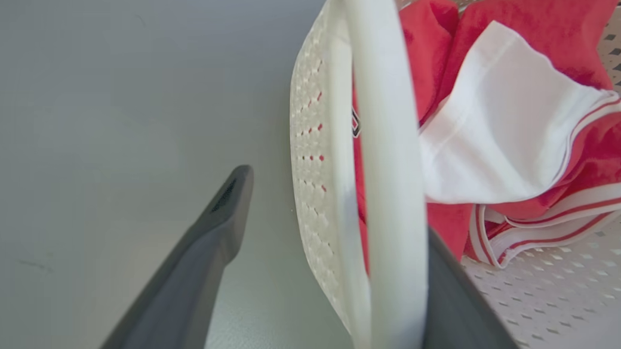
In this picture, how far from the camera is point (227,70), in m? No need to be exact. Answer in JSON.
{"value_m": 0.18}

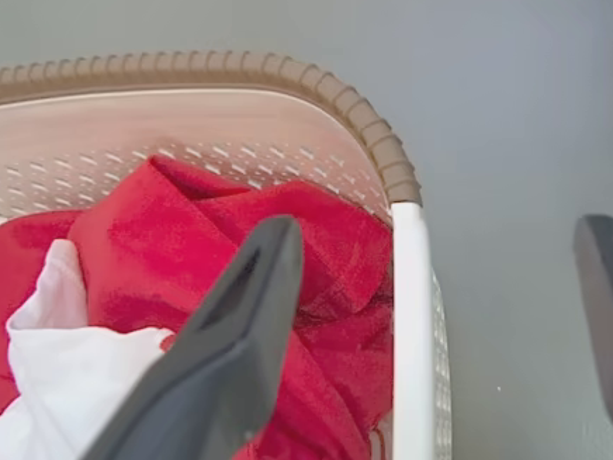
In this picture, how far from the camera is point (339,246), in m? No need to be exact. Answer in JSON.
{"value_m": 0.27}

